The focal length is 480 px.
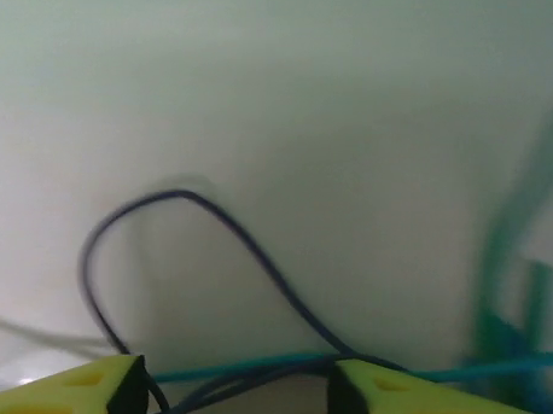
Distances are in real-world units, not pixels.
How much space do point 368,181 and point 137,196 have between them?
0.158 feet

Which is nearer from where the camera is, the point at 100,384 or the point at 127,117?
the point at 100,384

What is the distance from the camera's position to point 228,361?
10.0cm

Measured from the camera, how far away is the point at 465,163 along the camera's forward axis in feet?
0.314

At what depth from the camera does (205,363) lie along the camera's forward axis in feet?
0.329

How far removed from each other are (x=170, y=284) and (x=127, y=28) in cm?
5.5

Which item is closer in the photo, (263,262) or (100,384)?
(100,384)

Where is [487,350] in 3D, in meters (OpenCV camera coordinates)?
(0.042, 0.029, 0.097)

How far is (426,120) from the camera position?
0.096m

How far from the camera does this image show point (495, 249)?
3.79 inches

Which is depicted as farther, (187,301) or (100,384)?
(187,301)

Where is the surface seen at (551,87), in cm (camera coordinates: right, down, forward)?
(5.2, -2.3, 9.4)

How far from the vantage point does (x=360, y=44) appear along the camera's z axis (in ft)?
0.314

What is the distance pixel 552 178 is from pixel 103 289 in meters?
0.094

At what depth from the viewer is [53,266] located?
0.101 meters

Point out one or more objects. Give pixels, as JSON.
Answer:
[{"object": "dark navy-black wire strand", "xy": [249, 245]}, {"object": "teal-blue wire strand", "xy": [249, 367]}]

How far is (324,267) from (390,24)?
50 millimetres

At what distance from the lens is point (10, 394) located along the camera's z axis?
71mm
